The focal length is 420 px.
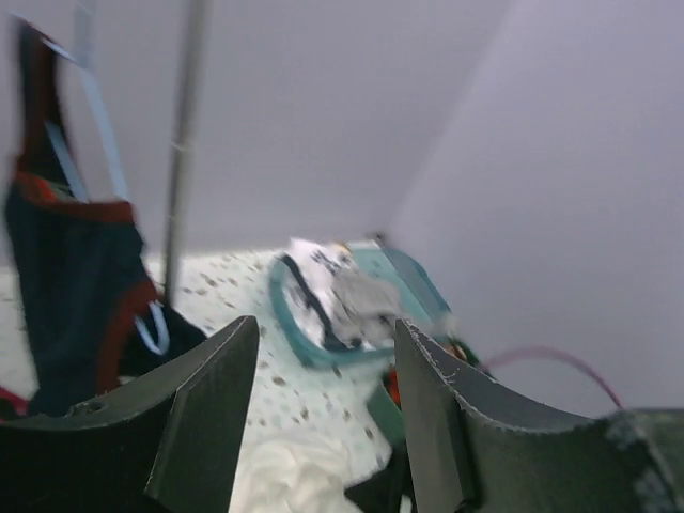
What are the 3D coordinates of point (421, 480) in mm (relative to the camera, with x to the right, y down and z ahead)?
(18, 54, 101)

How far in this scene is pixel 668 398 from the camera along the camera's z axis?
2.122 ft

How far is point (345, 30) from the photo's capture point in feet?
2.229

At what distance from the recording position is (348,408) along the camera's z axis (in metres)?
0.697

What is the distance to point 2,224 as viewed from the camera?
44.1 cm

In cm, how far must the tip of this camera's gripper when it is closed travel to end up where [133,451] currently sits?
9.1

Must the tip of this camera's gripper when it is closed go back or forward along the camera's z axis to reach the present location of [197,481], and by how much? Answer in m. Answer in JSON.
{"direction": "back", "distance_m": 0.060}

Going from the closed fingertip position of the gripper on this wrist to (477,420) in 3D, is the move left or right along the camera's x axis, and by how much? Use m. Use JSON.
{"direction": "right", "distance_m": 0.028}

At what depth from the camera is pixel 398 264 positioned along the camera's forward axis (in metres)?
0.983

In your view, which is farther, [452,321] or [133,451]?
[452,321]

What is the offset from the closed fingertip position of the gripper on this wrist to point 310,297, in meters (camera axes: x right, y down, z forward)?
(-0.061, 0.044, 0.606)

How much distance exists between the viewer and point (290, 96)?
72.2 centimetres

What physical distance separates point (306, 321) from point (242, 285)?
0.155 m

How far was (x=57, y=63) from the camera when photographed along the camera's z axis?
1.177 feet

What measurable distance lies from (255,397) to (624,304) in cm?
61.9

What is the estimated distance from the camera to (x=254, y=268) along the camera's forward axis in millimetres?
836

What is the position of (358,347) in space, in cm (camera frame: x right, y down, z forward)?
(1.7, 15.0, 71.3)

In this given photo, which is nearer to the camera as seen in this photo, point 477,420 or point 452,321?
point 477,420

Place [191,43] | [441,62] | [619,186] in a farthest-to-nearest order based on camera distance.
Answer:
[441,62], [619,186], [191,43]

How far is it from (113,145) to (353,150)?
454 millimetres

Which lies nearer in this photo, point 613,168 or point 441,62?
point 613,168

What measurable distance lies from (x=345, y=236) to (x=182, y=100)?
67.1 cm

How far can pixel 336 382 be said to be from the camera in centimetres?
72.5

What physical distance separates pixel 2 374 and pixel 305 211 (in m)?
0.606

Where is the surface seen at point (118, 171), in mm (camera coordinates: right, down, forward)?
(-371, -142, 664)

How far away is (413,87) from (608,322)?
22.50 inches

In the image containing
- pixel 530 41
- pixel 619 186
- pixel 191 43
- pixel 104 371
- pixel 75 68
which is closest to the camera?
pixel 191 43
